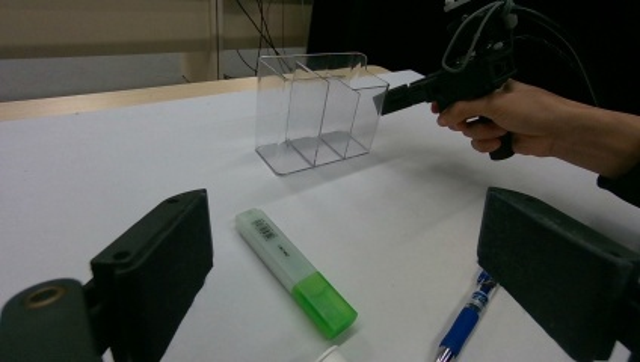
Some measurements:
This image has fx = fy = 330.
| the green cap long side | 4.1cm. |
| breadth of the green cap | 2.4cm. |
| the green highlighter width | 2.2cm. |
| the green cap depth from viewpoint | 21.1cm. |
